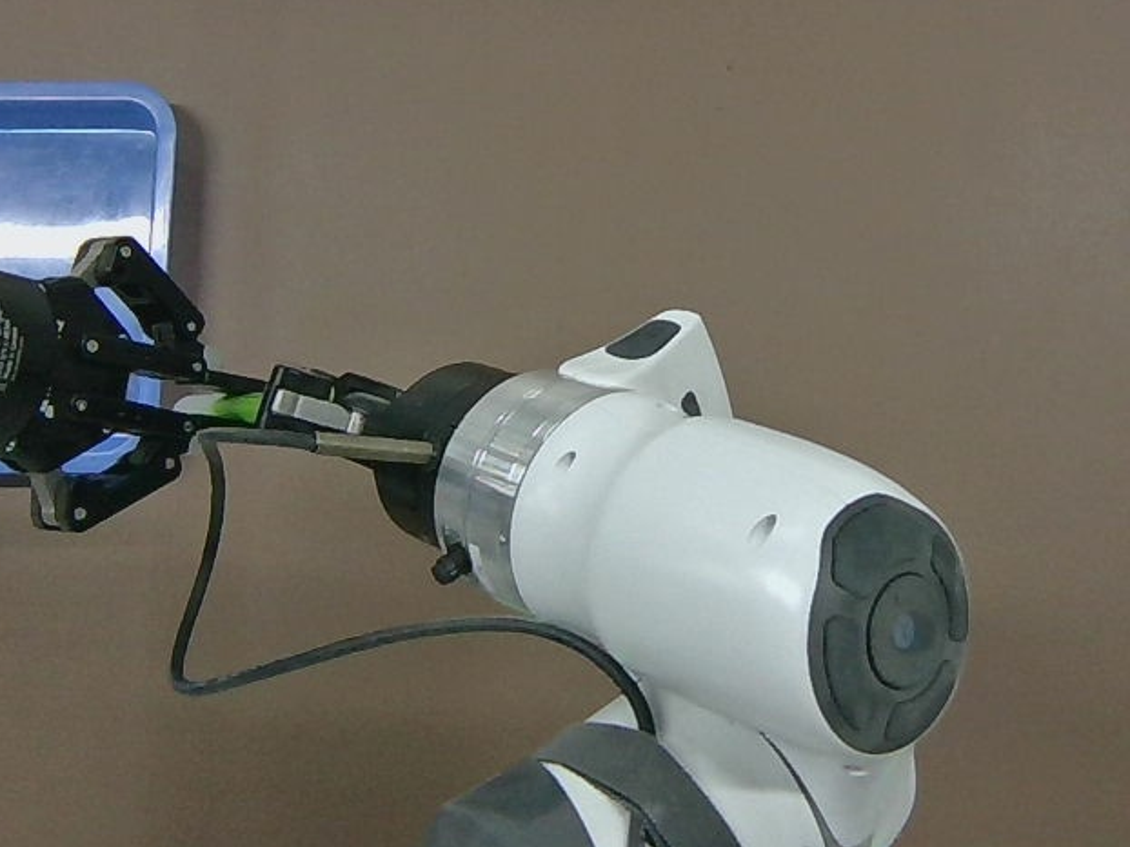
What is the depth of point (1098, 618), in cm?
85.3
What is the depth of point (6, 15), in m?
0.898
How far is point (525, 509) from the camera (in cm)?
41.0
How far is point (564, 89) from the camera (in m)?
0.900
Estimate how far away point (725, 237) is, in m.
0.890
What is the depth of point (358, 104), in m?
0.897
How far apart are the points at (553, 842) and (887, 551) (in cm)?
12.6
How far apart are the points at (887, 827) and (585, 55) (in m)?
0.629
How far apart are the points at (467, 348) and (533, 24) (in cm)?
24.2
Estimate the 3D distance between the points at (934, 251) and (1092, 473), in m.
0.189
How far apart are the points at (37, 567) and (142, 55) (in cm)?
36.4
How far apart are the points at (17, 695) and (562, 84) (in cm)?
55.2
